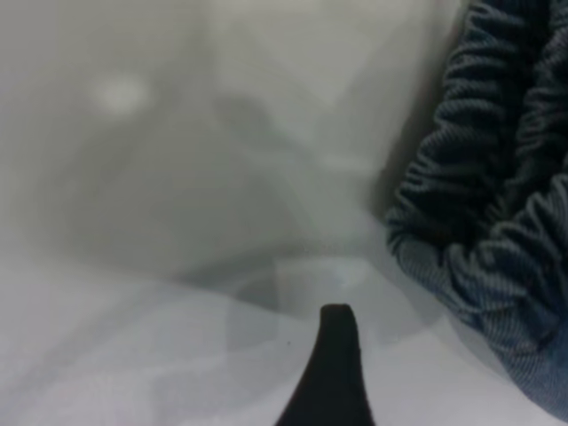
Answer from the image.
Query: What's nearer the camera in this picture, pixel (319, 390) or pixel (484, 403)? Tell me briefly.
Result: In the depth comparison of pixel (319, 390) and pixel (484, 403), the closer one is pixel (319, 390).
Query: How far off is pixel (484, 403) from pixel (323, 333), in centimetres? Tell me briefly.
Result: The vector from pixel (323, 333) to pixel (484, 403) has a length of 8.8 centimeters.
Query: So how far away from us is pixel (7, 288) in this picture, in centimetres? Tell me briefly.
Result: From the viewpoint of this photo, pixel (7, 288) is 10.9 centimeters away.
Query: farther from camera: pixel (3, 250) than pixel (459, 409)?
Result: No
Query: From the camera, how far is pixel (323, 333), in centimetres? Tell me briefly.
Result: In camera coordinates, pixel (323, 333) has a depth of 11.0 centimeters.
